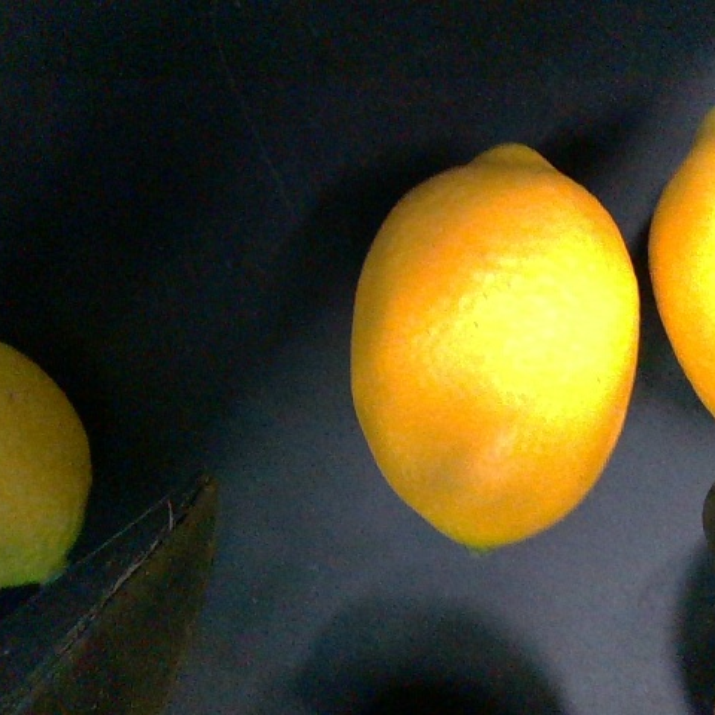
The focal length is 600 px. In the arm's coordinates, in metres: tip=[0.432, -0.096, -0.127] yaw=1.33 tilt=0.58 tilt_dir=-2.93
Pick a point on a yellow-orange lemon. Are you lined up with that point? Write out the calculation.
Yellow-orange lemon: pixel (493, 343)
Where the gripper would land: (468, 486)
Gap right in the picture ≈ 0.005 m
Gap up in the picture ≈ 0.026 m
Picture right, in the arm's axes = (cos(yaw), sin(yaw)) = (cos(1.33), sin(1.33)) = (0.238, 0.971)
Picture up, in the arm's axes = (-sin(yaw), cos(yaw)) = (-0.971, 0.238)
Move = gap right × picture right + gap up × picture up = 0.005 × (0.238, 0.971) + 0.026 × (-0.971, 0.238) = (-0.024, 0.011) m
Target = tip + move = (0.432, -0.096) + (-0.024, 0.011) = (0.408, -0.085) m
Distance to move = √((-0.024)² + 0.011²) = 0.026 m
Lined up (within 0.02 m)? 0.026 ≥ 0.02, so no
